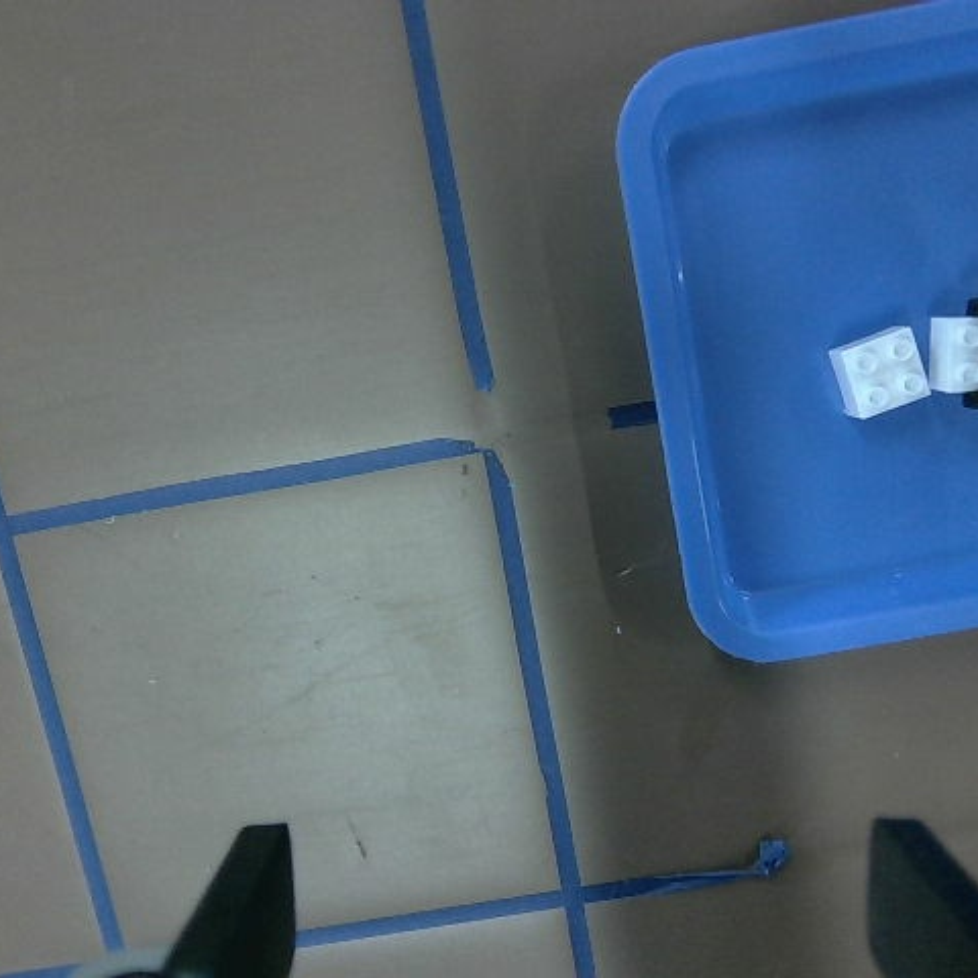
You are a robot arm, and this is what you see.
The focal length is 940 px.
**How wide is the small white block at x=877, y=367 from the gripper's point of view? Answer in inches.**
The small white block at x=877, y=367 measures 1.4 in across.

